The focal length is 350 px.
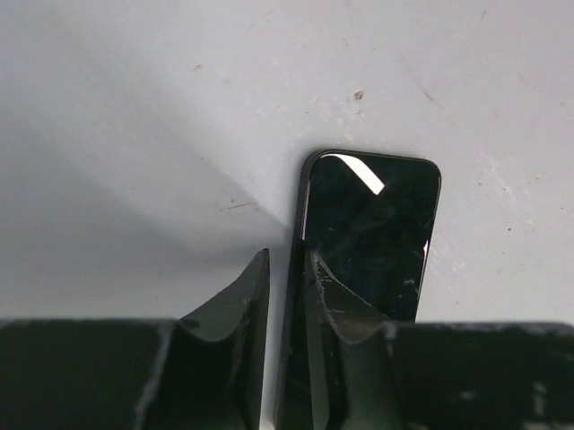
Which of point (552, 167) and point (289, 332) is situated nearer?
point (289, 332)

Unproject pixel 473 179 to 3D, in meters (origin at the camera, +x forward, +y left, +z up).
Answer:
(0.181, -0.095, 0.020)

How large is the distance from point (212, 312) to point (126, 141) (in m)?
0.074

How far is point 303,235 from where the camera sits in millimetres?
149

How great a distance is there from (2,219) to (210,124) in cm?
7.8

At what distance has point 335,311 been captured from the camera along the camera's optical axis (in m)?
0.085

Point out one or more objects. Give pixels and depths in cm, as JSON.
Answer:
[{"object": "phone", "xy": [372, 234], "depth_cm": 16.1}]

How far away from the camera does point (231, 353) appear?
6.2 centimetres

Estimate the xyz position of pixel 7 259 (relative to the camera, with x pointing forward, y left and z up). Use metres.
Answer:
(0.121, 0.098, -0.014)

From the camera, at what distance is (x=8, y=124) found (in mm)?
112

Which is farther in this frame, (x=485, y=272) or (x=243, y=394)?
(x=485, y=272)

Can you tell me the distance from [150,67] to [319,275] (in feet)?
0.302

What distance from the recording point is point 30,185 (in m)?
0.118

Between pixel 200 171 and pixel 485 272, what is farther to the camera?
pixel 485 272

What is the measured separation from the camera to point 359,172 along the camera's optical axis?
152 mm

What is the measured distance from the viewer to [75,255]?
128 mm

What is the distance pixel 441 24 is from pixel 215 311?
6.05 inches

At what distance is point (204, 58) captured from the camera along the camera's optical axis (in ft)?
0.412
